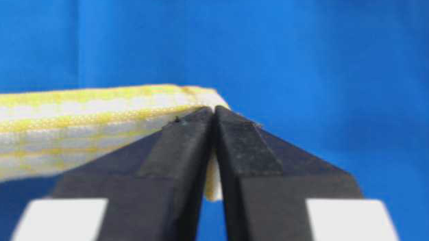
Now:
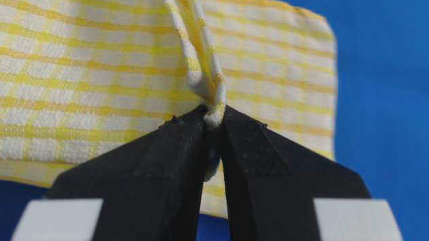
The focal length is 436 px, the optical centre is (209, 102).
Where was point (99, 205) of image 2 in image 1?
on the gripper
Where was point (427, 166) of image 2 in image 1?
hidden
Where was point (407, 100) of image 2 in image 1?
hidden
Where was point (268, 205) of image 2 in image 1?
on the gripper
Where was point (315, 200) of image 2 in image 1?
on the gripper
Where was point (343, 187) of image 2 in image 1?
on the gripper
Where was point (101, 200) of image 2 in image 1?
on the gripper
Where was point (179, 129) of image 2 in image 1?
on the gripper
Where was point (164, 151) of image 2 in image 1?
on the gripper
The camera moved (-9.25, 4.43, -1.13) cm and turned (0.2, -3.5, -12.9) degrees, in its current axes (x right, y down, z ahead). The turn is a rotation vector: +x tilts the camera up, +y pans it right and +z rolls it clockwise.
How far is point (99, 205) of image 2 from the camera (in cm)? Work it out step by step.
Match in image 1: it moves with the camera, so can't triangulate
Depth ≈ 7.1 cm
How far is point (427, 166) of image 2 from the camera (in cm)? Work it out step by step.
Match in image 1: hidden, so can't triangulate
Depth ≈ 25.0 cm
